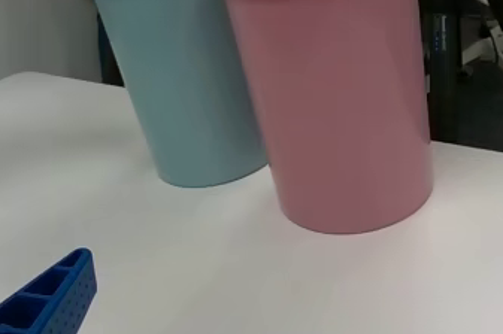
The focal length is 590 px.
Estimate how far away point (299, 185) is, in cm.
49.5
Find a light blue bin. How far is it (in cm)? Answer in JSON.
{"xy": [172, 38], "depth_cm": 53.6}
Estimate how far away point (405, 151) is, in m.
0.48
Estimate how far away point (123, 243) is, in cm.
53.7
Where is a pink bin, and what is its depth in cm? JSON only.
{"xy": [332, 57], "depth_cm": 42.9}
